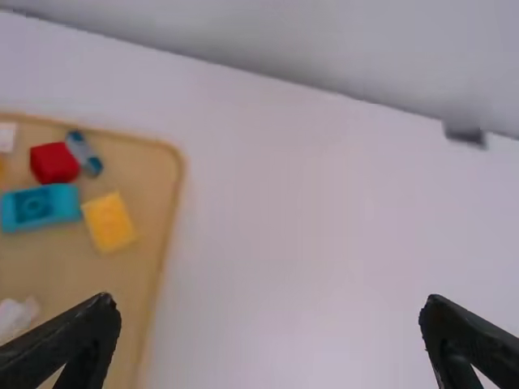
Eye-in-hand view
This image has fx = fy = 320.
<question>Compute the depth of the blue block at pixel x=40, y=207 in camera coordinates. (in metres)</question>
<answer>0.272 metres</answer>
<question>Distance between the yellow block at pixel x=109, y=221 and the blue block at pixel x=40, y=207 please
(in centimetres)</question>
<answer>6.0 centimetres</answer>
